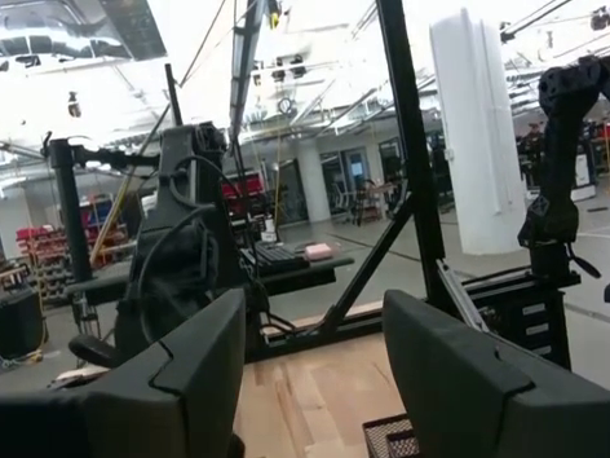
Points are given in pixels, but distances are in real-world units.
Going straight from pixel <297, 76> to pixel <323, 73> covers 0.28 meters.
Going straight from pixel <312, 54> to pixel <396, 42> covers 4.12 meters.
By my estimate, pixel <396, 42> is 0.67 meters from the camera.
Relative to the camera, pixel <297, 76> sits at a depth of 4.52 meters.
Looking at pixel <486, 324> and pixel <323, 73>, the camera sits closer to pixel <486, 324>.
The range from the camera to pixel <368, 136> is 4.69 meters.
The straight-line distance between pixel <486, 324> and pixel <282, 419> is 0.44 meters.
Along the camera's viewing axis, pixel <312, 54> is 4.48 meters out.
